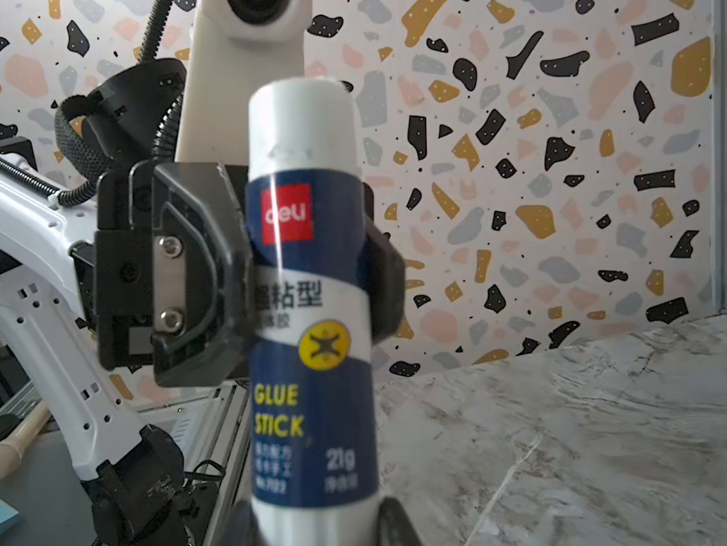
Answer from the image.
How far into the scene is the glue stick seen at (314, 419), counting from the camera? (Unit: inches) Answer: 3.2in
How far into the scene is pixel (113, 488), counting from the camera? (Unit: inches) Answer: 16.7in
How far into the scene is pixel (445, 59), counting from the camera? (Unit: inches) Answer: 25.7in
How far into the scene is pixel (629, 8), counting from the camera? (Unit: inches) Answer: 24.9in
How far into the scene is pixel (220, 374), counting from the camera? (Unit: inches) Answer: 5.2in
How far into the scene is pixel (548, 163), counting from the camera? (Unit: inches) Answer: 27.5in
